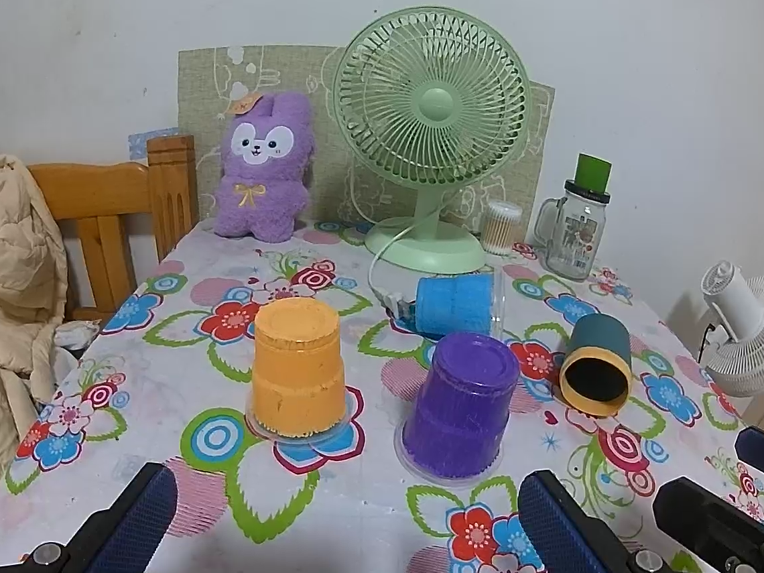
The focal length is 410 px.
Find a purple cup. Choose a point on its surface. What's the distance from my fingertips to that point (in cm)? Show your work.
Where the fingertips would meet: pixel (343, 455), depth ≈ 13.1 cm
Purple cup: pixel (464, 413), depth ≈ 22.6 cm
Forward = object depth − fingertip depth = 22.6 − 13.1 = 9.5 cm
Right of the fingertips ≈ 6.9 cm
Down from the fingertips ≈ 0.3 cm
Distance = √(forward² + right² + down²) = √(9.5² + 6.9² + 0.3²) = 11.7 cm
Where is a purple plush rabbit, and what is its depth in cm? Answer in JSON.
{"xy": [263, 172], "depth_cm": 51.7}
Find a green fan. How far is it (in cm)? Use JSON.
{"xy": [430, 135], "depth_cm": 38.8}
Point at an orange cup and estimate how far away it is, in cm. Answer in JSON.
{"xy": [296, 373], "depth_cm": 24.7}
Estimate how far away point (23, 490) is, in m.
0.21
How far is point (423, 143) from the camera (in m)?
0.40
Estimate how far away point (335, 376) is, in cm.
26.5
